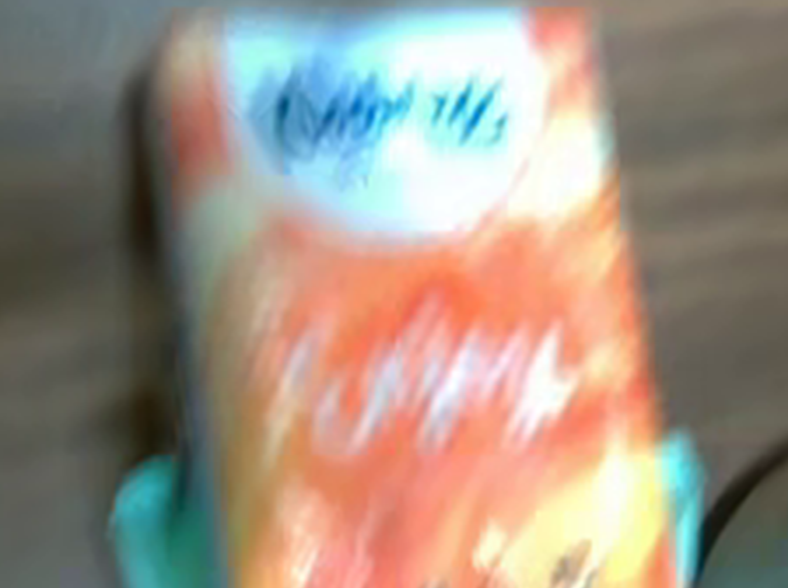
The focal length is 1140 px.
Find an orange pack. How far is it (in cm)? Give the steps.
Position in the image: (390, 204)
Endpoints: (195, 372), (638, 301)
Size in the image = √((638 − 195)² + (372 − 301)²) = 449 px
Physical size ≈ 5.0 cm
Depth = focal length × physical size ÷ size in the image = 1140 × 5.0 ÷ 449 = 12.7 cm
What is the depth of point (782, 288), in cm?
17.3
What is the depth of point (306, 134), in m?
0.119
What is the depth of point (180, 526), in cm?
13.6
